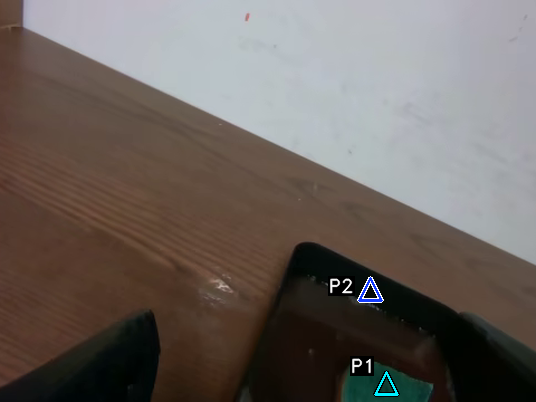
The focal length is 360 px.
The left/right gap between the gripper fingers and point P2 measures 0.064 m right.
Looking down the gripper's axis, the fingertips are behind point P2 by 0.208 m.
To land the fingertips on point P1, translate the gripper 0.061 m right, 0.165 m down and 0.109 m forward.
